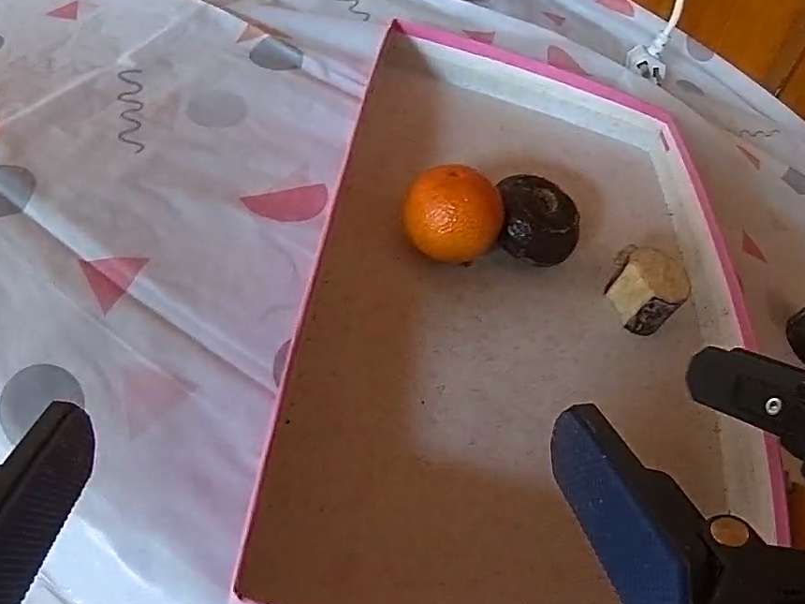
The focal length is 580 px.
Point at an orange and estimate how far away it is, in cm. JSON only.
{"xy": [453, 207], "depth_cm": 20.7}
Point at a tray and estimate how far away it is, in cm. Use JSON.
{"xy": [411, 515], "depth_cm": 15.9}
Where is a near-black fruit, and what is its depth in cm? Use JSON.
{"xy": [541, 219], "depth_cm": 22.2}
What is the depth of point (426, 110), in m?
0.30
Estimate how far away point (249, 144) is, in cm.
26.3
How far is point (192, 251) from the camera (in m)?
0.21
